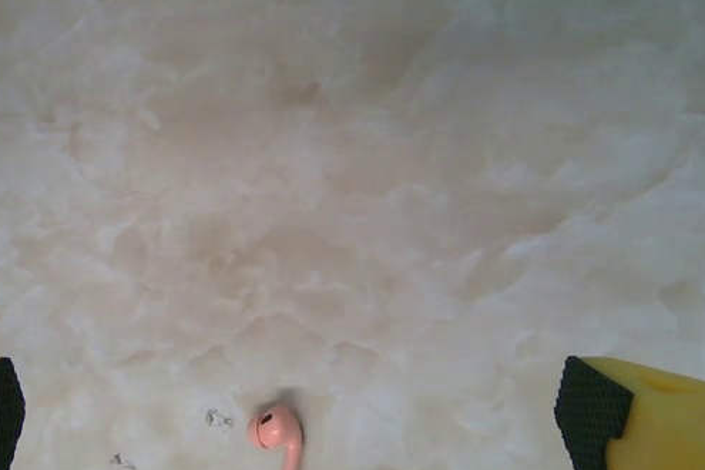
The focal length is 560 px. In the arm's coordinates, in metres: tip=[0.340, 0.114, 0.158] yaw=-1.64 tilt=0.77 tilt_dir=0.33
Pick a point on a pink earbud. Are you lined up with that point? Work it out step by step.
Pink earbud: pixel (278, 436)
Going straight down, the gripper lands at: (416, 341)
Offset right in the image ≈ -0.056 m
Offset up in the image ≈ -0.037 m
Image right, in the arm's axes = (cos(yaw), sin(yaw)) = (cos(-1.64), sin(-1.64)) = (-0.069, -0.998)
Image up, in the arm's axes = (-sin(yaw), cos(yaw)) = (0.998, -0.069)
Move = offset right · image right + offset up · image up = -0.056 · (-0.069, -0.998) + (-0.037) · (0.998, -0.069) = (-0.033, 0.058) m
Target = tip + move = (0.340, 0.114) + (-0.033, 0.058) = (0.307, 0.172) m
Length of the move = √((-0.033)² + 0.058²) = 0.067 m
Lined up (within 0.02 m)? 0.067 ≥ 0.02, so no
